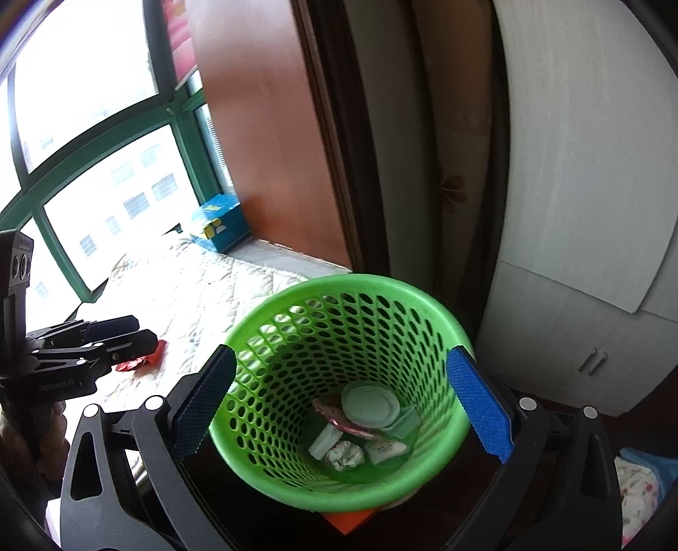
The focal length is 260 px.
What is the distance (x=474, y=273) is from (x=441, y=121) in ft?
1.350

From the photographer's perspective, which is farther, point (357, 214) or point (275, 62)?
point (357, 214)

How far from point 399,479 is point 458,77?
2.037ft

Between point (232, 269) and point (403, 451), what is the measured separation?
0.467 m

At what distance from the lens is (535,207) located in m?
0.360

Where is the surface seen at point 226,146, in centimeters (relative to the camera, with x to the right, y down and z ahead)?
(-23.0, -25.7, 44.6)

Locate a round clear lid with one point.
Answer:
[369, 405]

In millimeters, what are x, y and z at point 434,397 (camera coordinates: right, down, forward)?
(116, 154, 285)

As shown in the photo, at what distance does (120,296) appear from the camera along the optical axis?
567 millimetres

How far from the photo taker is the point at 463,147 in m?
0.470

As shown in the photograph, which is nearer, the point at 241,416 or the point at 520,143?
the point at 241,416

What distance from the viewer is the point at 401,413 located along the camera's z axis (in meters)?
0.386

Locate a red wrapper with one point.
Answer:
(140, 363)

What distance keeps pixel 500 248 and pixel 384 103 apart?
14.14 inches

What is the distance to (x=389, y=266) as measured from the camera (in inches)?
19.80

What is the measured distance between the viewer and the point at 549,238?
369 mm

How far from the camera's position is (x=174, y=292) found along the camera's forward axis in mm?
504

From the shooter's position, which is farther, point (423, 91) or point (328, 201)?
point (423, 91)

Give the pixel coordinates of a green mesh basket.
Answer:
(339,282)

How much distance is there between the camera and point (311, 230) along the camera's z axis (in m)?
0.439
